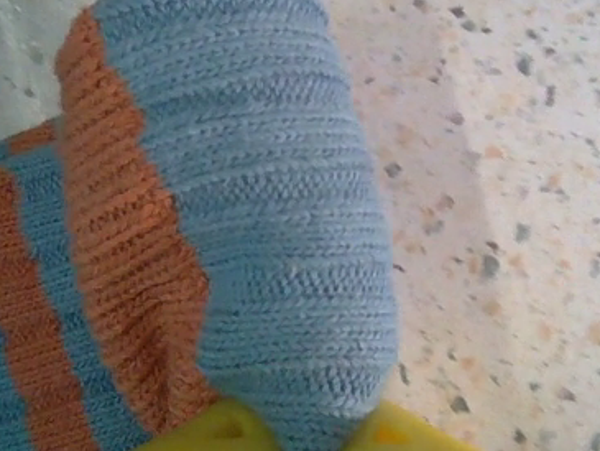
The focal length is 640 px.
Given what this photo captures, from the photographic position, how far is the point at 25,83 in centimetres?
11.7

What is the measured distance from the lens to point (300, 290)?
76 millimetres

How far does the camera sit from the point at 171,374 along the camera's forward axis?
9.0cm

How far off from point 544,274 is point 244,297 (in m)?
0.05

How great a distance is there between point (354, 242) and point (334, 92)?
19 millimetres

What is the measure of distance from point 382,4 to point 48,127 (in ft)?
0.20

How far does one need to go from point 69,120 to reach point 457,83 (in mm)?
61

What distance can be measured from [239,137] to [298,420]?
0.03 meters

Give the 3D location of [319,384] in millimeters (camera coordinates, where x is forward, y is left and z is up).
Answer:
(76, -2, -19)

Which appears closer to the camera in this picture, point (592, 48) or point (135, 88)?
point (135, 88)

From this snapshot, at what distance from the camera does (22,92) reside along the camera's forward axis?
0.12m

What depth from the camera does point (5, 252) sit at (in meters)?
0.11

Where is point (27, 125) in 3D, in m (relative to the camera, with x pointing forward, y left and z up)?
(0.117, 0.050, 0.018)

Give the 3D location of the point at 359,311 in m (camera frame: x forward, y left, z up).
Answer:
(0.078, -0.007, -0.010)

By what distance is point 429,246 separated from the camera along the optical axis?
10.6cm

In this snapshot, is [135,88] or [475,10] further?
[475,10]

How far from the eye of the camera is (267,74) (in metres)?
0.08

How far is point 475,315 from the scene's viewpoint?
105 millimetres

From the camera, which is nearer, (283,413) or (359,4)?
(283,413)

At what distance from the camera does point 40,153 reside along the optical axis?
10.7 cm
